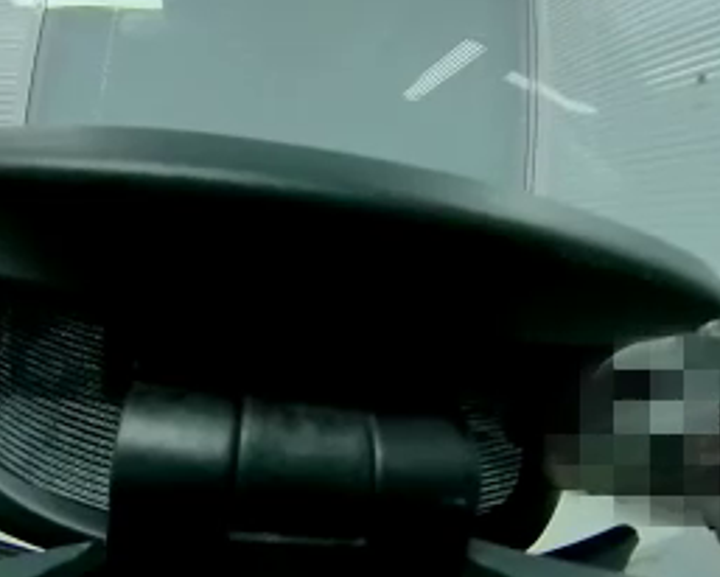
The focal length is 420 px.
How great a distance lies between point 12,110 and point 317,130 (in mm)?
703

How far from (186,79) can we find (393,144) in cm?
50.6

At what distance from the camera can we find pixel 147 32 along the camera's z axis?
0.82 m

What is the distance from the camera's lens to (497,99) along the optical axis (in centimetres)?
114.1

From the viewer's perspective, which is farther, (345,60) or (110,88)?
(345,60)

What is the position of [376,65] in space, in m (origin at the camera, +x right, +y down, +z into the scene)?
(0.056, -0.549, 1.016)

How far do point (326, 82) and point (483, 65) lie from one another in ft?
1.50

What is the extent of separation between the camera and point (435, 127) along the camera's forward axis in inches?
42.35

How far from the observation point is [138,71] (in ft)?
2.70

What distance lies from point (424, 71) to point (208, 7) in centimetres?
54.6

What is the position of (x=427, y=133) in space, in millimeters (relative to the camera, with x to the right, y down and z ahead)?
(174, -389, 1067)

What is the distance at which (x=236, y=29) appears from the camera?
0.90 meters

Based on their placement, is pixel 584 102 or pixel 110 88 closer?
pixel 110 88

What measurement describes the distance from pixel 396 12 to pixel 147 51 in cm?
62.4

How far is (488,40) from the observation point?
1130 mm

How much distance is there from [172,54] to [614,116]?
1.00 metres

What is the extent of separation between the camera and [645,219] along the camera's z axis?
84.2 centimetres

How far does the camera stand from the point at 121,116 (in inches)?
32.12

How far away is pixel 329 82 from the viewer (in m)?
0.98

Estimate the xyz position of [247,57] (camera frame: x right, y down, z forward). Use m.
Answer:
(-0.237, -0.541, 0.908)
